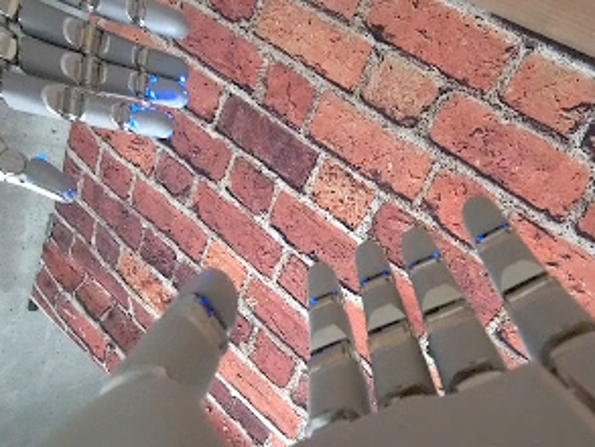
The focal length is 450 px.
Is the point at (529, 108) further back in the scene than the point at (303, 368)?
Nope.

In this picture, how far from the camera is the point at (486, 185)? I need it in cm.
50.3 centimetres.

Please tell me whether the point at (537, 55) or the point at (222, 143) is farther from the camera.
The point at (222, 143).

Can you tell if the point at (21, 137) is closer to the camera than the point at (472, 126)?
Nope.

